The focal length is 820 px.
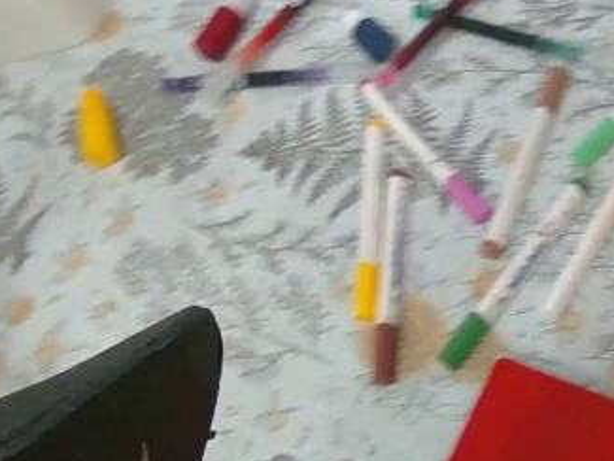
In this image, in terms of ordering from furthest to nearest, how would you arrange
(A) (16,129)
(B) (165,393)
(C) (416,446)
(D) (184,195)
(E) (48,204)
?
(A) (16,129), (E) (48,204), (D) (184,195), (C) (416,446), (B) (165,393)

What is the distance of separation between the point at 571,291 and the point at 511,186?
0.07m

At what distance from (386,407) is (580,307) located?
0.11m

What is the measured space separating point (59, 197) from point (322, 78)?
184mm

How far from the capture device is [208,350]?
0.15 meters

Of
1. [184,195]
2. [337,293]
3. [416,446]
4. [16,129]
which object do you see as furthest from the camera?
[16,129]

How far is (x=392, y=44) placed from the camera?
50.4cm

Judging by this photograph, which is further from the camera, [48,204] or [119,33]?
[119,33]

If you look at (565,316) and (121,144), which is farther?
(121,144)

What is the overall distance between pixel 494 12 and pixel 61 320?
319 mm

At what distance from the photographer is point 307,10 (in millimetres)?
554

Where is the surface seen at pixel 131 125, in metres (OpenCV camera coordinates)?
(-0.111, -0.069, 0.560)

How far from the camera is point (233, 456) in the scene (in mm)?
434

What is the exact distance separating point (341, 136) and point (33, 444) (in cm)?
41.7

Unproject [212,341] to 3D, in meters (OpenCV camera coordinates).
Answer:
(-0.016, 0.020, 0.150)

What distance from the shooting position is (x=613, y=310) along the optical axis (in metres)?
0.39

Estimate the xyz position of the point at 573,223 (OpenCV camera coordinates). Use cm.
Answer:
(14.2, -0.3, 42.0)

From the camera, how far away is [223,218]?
1.646 ft

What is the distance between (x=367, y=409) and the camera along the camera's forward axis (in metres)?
0.42

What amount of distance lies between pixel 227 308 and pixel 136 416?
357 millimetres

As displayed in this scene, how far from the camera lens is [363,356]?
0.43 meters

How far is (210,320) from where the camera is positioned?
5.84 inches

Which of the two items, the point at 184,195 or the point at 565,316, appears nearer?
the point at 565,316
